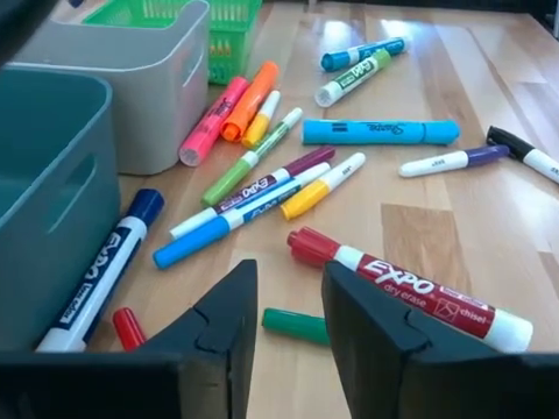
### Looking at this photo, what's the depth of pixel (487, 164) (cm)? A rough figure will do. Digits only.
29

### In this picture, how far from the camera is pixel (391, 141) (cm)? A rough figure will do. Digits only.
29

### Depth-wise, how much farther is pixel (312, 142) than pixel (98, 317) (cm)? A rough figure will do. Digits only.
12

